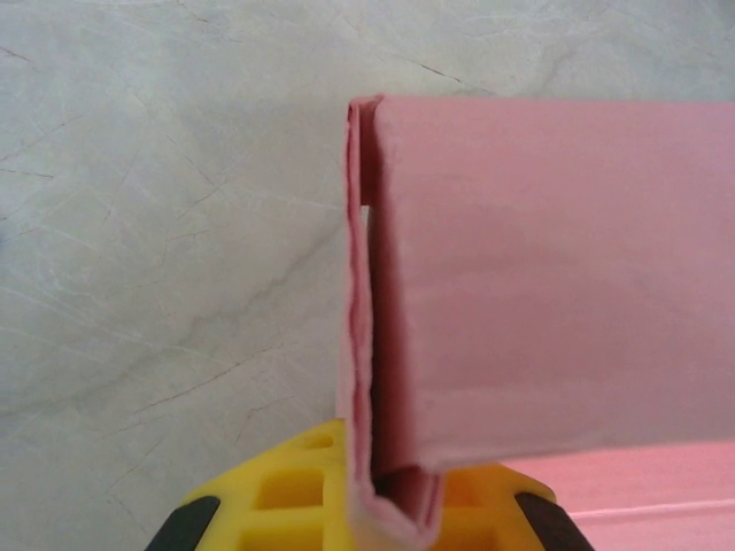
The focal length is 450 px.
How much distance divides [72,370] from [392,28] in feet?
0.562

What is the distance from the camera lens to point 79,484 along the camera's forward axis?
12.1 centimetres

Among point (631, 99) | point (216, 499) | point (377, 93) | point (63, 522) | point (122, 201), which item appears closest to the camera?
point (216, 499)

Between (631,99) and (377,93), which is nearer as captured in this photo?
(377,93)

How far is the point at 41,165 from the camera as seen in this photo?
14.4 cm

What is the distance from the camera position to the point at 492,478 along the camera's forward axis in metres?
0.067

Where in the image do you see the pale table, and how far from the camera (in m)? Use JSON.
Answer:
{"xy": [161, 230], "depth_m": 0.145}

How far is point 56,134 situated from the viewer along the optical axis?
0.148 meters

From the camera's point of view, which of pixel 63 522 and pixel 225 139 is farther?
pixel 225 139

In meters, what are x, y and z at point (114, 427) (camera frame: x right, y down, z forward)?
(-0.069, 0.042, 0.126)

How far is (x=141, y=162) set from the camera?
150 mm

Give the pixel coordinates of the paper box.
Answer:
[551, 276]

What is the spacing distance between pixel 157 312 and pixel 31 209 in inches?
2.06

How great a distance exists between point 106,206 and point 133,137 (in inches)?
1.05

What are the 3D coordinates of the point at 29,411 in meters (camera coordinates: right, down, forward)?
(-0.092, 0.037, 0.124)

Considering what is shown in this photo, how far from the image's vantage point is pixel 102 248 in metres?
0.140

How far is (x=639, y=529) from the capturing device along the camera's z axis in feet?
0.465

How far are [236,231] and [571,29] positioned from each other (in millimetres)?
177

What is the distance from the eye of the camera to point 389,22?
18.7 centimetres
